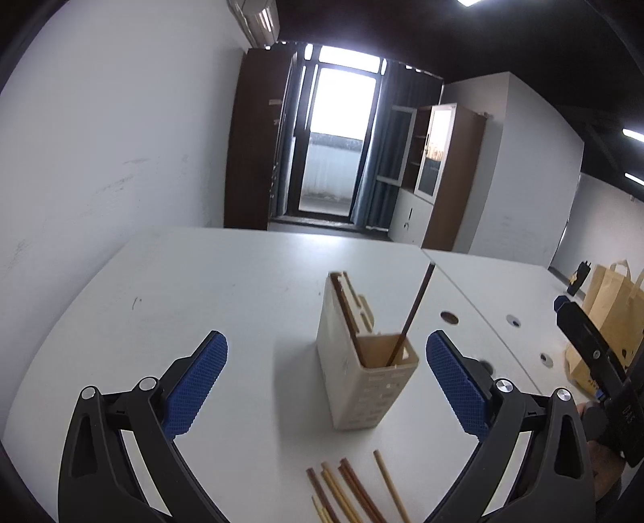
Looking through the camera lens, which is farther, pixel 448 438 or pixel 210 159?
pixel 210 159

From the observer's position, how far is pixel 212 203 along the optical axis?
5.845ft

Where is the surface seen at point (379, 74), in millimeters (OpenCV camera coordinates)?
(690, -2446, 2421)

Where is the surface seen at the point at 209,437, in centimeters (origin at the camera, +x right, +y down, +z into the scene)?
(-15.7, 23.4, 24.6)

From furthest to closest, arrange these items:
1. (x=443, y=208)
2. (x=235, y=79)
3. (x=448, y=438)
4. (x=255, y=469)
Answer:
(x=443, y=208)
(x=235, y=79)
(x=448, y=438)
(x=255, y=469)

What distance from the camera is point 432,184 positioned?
7.079 feet

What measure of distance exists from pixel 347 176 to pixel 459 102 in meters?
1.788

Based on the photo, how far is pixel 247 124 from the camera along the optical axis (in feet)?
5.886

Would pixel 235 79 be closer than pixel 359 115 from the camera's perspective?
Yes

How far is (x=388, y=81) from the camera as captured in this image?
2368 mm

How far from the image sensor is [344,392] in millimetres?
269

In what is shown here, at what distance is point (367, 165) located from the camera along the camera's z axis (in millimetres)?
2891

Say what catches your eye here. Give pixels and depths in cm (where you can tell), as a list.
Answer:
- paper bag (603, 305)
- white table (225, 289): 54.3 cm
- cream utensil holder (364, 376): 23.0 cm

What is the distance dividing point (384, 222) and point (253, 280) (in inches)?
108.60

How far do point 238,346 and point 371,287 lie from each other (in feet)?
1.261

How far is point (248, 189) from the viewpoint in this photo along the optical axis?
208.4cm

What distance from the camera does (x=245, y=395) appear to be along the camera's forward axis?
12.75 inches

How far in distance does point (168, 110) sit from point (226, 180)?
1.224 meters
